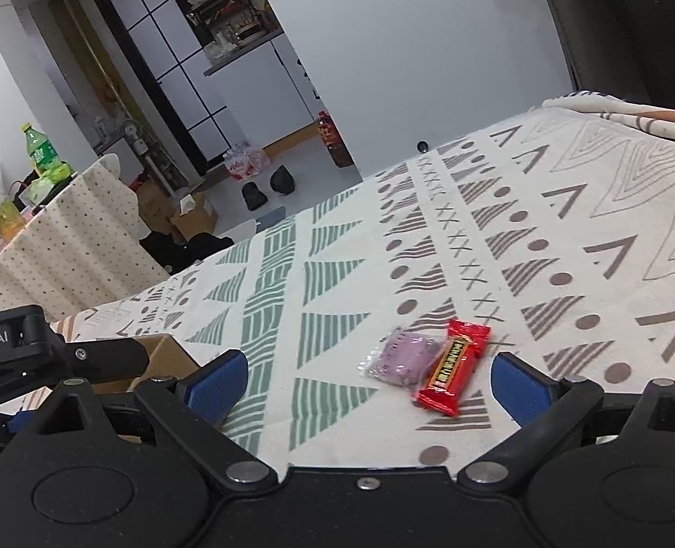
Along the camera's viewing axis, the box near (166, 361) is 12.1 inches out.
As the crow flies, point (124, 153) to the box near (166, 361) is 118.8 inches.
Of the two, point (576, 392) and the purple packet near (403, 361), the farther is the purple packet near (403, 361).
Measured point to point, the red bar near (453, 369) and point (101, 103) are 139.8 inches apart.
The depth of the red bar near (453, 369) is 10.2 inches.
